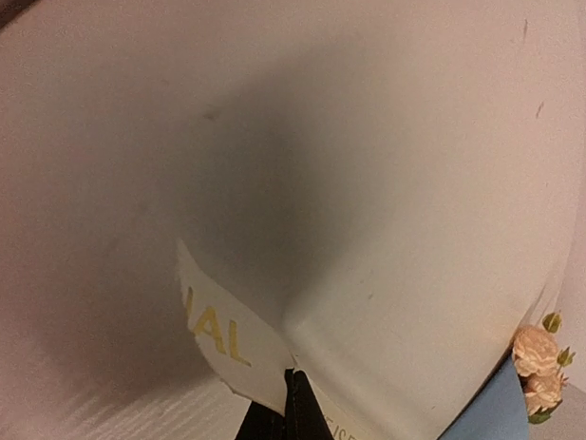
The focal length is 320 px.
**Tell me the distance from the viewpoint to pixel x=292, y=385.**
3.3 inches

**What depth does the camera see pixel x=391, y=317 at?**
5.5 inches

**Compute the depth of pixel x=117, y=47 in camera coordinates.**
2.3 inches

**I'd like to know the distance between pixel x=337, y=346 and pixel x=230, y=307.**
2.2 inches

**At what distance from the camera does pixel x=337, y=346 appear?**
4.9 inches

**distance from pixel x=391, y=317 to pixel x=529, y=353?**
12.2 inches

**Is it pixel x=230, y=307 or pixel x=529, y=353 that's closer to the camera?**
pixel x=230, y=307

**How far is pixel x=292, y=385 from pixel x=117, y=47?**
3.8 inches

